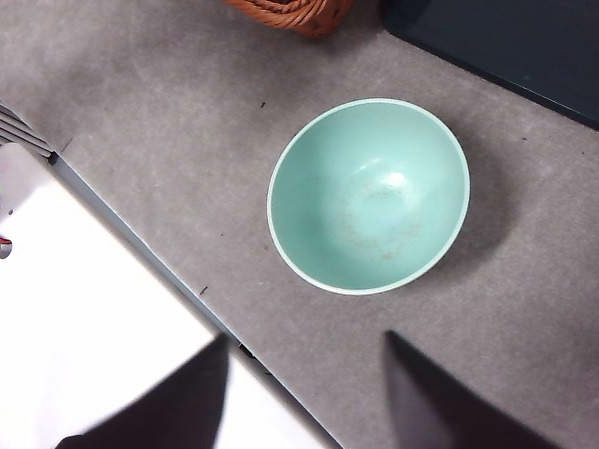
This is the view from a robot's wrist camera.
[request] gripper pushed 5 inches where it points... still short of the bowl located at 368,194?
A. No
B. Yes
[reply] B.
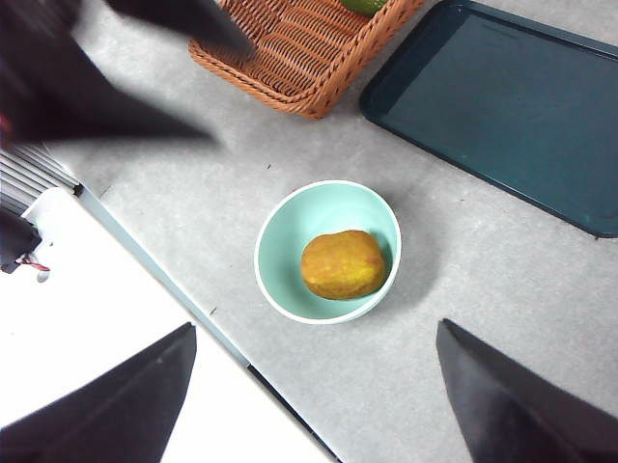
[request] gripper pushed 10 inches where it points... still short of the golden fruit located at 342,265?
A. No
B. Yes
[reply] A.
